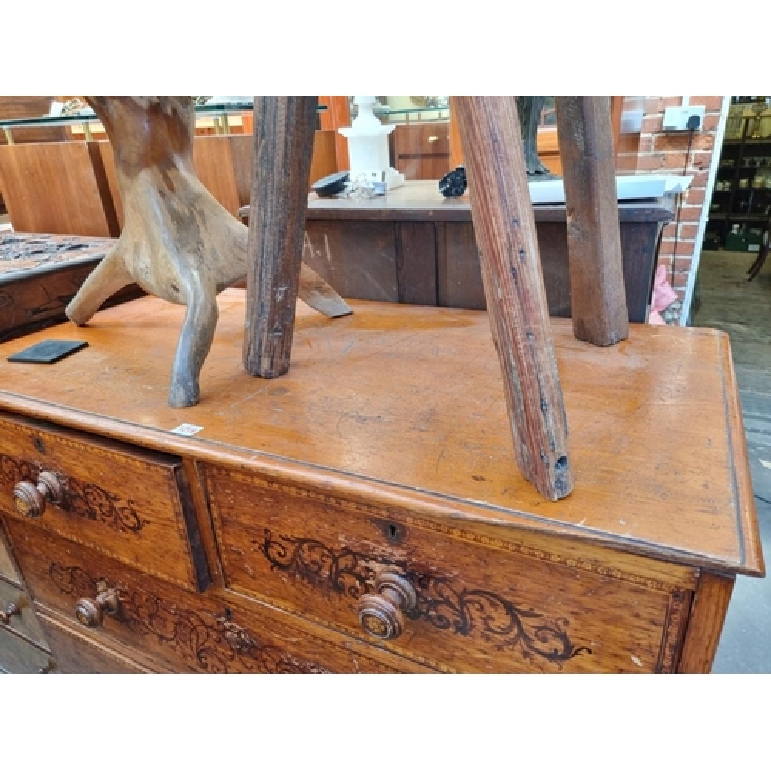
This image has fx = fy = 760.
Prompt: Depth check: which is nearer the camera, the wooden tripod leg at x=515, y=289 or the dark metal object at x=48, y=350?
Response: For the wooden tripod leg at x=515, y=289 versus the dark metal object at x=48, y=350, closer to the camera is the wooden tripod leg.

Prompt: Depth check: which is nearer the camera, pixel x=116, y=594 or pixel x=309, y=512?
Response: For pixel x=116, y=594 versus pixel x=309, y=512, closer to the camera is pixel x=309, y=512.

Prompt: Depth check: which is nearer the camera, the drawer front at x=443, y=585 or pixel x=549, y=224?
Response: For the drawer front at x=443, y=585 versus pixel x=549, y=224, closer to the camera is the drawer front at x=443, y=585.

